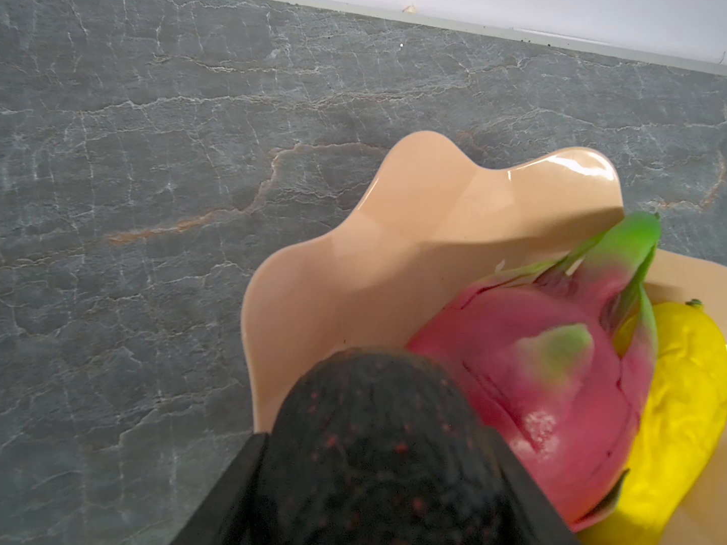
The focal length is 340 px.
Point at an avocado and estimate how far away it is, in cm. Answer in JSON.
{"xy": [381, 485], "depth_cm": 6.1}
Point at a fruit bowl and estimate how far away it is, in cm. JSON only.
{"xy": [445, 222], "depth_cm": 18.7}
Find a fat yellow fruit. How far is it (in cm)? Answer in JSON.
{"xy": [690, 395], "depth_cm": 13.9}
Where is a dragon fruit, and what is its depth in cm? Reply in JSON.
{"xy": [519, 338], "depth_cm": 11.8}
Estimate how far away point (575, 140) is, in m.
0.281
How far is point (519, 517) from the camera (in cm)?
6.5
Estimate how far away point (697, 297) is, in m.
0.176
